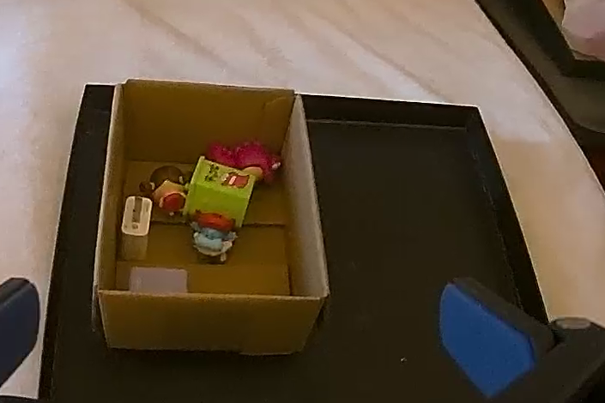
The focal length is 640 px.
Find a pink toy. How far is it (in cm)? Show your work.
Position in the image: (256, 159)
Edge pixels: (214, 143), (278, 169)
Apparent span = √((278 − 214)² + (169 − 143)²) = 69 px
Real span ≈ 6.2 cm
Depth = focal length × real span ÷ apparent span = 640 × 6.2 ÷ 69 = 57.5 cm
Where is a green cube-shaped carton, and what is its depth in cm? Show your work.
Position in the image: (217, 189)
Edge pixels: (189, 185), (249, 202)
Apparent span = √((249 − 189)² + (202 − 185)²) = 62 px
Real span ≈ 4.9 cm
Depth = focal length × real span ÷ apparent span = 640 × 4.9 ÷ 62 = 50.6 cm
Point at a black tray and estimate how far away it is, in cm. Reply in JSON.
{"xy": [418, 213], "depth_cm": 58.9}
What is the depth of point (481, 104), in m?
0.724
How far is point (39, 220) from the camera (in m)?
0.527
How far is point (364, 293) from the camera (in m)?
0.521
